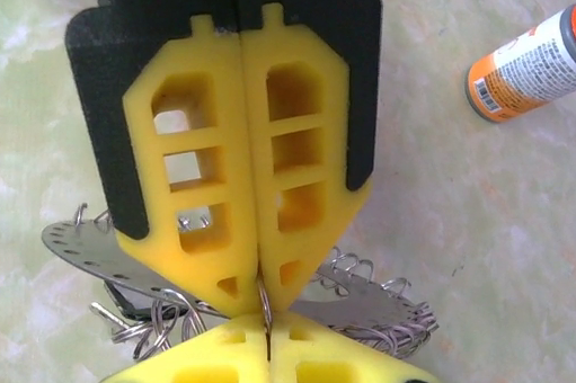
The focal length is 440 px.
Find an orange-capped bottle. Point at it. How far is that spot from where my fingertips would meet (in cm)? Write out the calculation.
Where the fingertips would meet: pixel (267, 334), depth ~ 9.3 cm
Orange-capped bottle: pixel (538, 61), depth ~ 28.9 cm
Ahead = object depth - fingertip depth = 28.9 - 9.3 = 19.6 cm
Right of the fingertips ~ 18.4 cm
Down from the fingertips ~ -10.4 cm
Distance = sqrt(ahead**2 + right**2 + down**2) = sqrt(19.6**2 + 18.4**2 + (-10.4)**2) = 28.8 cm
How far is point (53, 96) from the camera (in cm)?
24.5
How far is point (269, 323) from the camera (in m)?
0.084
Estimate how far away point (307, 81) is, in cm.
7.9
